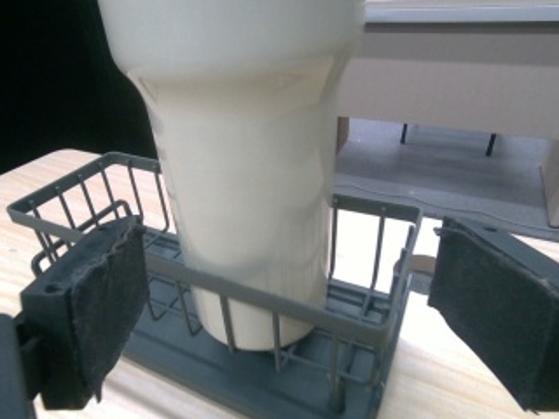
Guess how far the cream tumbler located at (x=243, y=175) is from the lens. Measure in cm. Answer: Somewhere near 13.9 cm.
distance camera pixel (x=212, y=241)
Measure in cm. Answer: Looks like 15.7 cm.
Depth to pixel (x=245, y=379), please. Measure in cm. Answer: Roughly 21.3 cm from the viewpoint.
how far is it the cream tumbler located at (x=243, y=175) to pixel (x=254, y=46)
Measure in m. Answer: Best guess: 0.046 m.
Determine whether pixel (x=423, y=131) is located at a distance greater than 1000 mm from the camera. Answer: yep
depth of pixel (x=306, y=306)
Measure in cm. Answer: Estimated at 14.7 cm.
